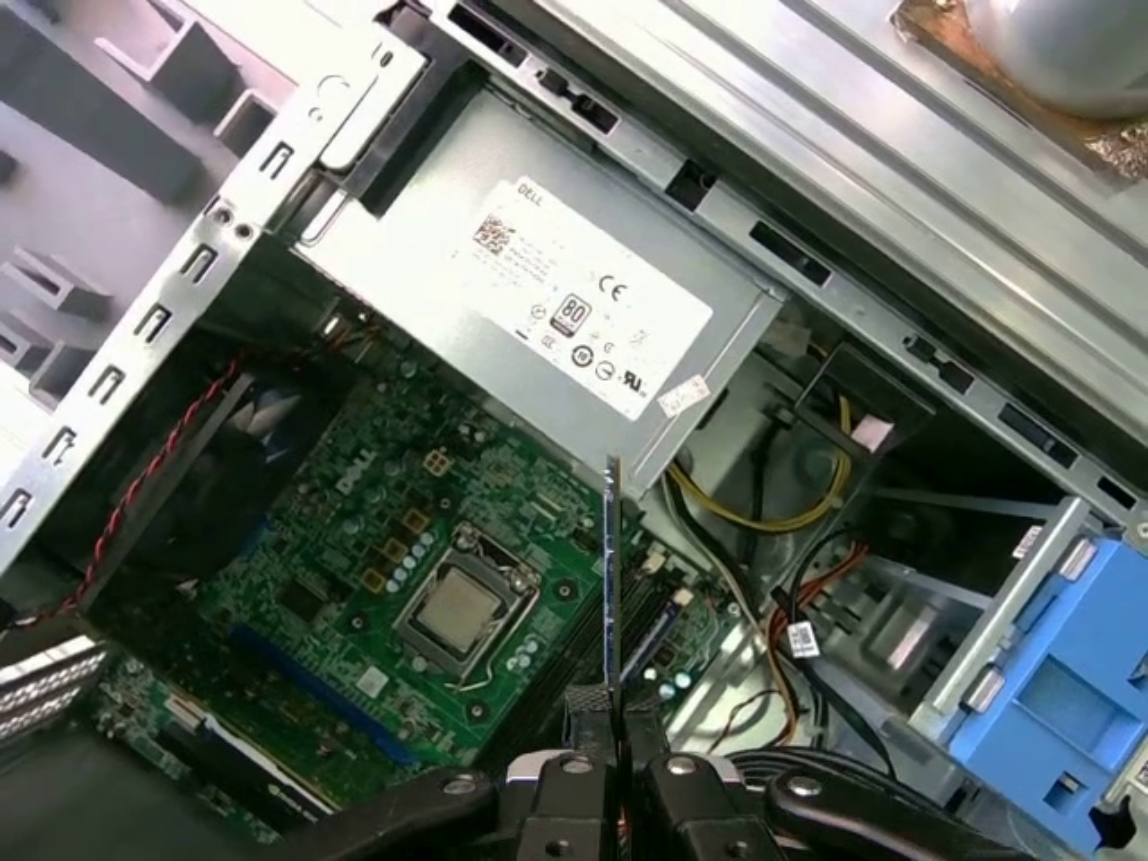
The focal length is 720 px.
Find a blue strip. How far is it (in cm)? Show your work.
Pixel: (253, 641)
Edge pixels: (235, 628), (414, 763)
Size in the image = √((414 − 235)² + (763 − 628)²) = 224 px
True size ≈ 11.1 cm
Depth = focal length × true size / size in the image = 720 × 11.1 / 224 = 35.7 cm
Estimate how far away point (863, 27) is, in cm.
38.6
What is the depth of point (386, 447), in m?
0.360
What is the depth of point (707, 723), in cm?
36.0
